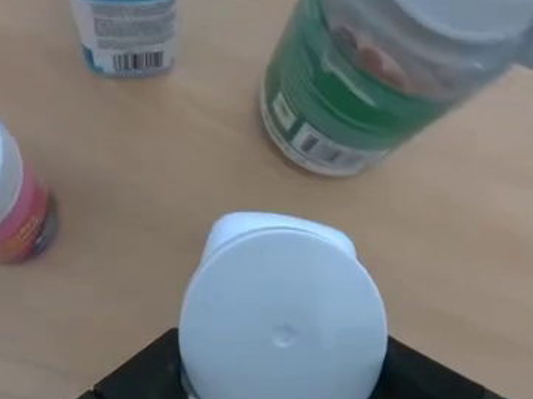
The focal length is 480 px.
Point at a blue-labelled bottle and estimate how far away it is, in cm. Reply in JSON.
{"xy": [122, 28], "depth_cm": 16.7}
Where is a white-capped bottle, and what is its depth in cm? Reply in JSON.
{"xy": [279, 328], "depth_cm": 8.7}
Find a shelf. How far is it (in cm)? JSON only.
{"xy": [474, 261], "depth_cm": 22.1}
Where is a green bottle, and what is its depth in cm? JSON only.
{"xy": [385, 76], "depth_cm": 13.4}
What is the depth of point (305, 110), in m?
0.171
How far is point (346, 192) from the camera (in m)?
0.215
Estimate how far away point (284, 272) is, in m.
0.087
